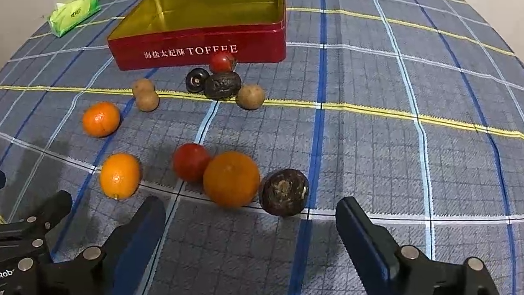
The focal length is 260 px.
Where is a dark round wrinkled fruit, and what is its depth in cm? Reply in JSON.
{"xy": [285, 191], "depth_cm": 17.4}
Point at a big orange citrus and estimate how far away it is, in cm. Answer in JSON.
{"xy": [231, 178], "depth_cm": 17.6}
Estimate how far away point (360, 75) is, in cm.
27.1
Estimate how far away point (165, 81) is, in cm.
29.5
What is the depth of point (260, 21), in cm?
36.9
